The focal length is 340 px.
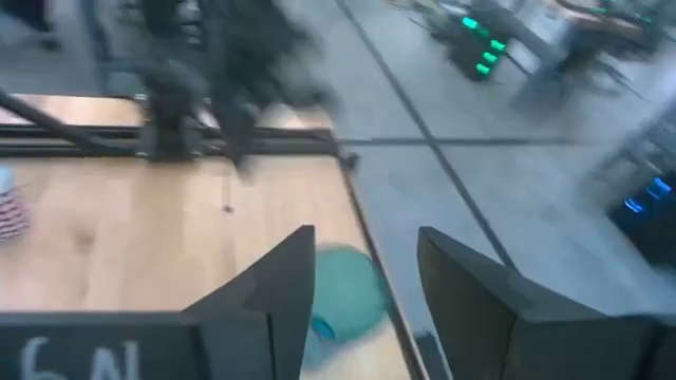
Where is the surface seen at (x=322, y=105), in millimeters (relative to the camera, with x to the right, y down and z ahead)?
(-15, -84, 343)

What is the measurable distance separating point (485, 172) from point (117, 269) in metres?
2.239

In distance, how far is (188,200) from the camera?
69.3 cm

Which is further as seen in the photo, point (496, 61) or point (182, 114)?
point (496, 61)

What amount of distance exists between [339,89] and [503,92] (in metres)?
1.683

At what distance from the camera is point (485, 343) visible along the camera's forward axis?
6.9 cm

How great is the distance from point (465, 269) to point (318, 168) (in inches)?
23.54

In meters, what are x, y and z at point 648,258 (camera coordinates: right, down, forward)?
(1.925, 0.429, 2.119)

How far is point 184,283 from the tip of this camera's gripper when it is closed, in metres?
0.564

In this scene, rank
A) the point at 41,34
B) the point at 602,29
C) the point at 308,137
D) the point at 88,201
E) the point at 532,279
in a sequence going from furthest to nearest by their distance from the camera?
the point at 602,29 → the point at 41,34 → the point at 532,279 → the point at 308,137 → the point at 88,201

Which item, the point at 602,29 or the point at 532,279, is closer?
the point at 532,279

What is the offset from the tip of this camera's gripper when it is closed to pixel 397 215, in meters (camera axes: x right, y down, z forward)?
(0.316, 0.128, 1.779)

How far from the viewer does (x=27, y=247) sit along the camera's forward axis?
55.4 cm

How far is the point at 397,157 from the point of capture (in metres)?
2.210

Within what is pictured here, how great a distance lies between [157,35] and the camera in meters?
0.560

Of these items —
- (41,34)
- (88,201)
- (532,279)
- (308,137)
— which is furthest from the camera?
(41,34)

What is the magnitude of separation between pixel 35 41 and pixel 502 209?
3.058 metres

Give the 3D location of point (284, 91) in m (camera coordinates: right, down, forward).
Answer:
(-0.049, -0.090, 0.319)

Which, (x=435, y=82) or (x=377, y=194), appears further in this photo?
(x=435, y=82)

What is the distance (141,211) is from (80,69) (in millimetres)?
1974

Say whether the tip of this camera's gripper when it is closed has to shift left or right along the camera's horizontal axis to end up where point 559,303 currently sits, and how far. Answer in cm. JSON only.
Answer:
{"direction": "right", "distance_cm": 3.1}

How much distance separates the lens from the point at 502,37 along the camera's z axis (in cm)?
286.2

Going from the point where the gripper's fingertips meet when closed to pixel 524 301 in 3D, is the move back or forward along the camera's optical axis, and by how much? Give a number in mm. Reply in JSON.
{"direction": "back", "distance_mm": 45}

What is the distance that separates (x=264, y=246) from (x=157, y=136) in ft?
1.033

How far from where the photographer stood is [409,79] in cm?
291.7

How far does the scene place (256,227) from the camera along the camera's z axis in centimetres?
69.0

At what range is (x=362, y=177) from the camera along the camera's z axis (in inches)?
79.63
